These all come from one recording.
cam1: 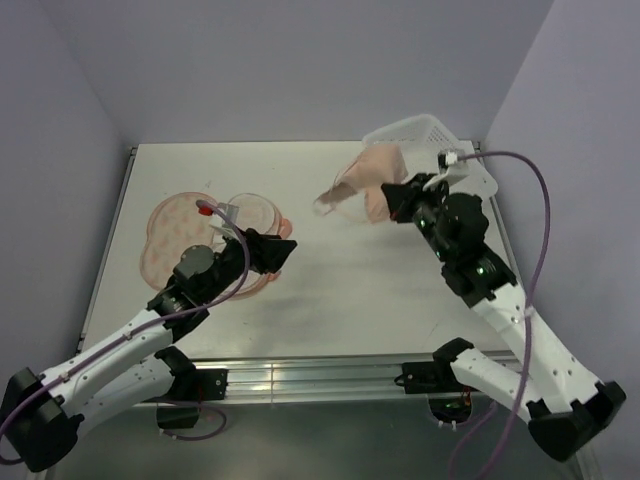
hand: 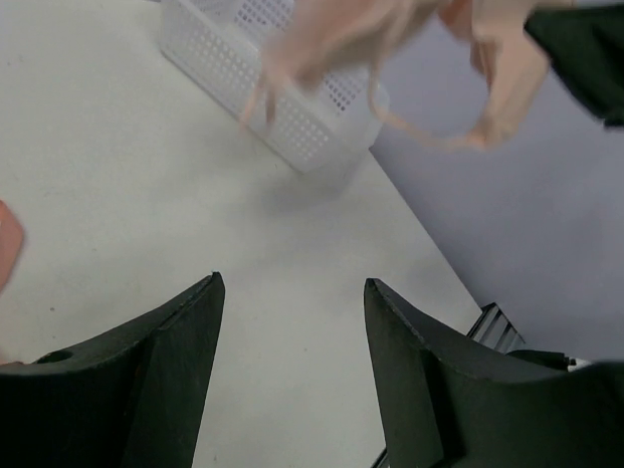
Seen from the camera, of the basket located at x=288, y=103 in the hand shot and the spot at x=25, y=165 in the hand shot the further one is the basket located at x=288, y=103 in the hand shot.
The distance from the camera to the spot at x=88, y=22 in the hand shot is 495 millimetres.
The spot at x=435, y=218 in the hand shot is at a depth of 775 millimetres.
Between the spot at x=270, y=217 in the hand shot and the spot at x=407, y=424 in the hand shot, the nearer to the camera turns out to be the spot at x=407, y=424 in the hand shot.
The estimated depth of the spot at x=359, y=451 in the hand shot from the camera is 408 millimetres.
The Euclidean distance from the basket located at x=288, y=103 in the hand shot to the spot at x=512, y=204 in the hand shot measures 433 millimetres.
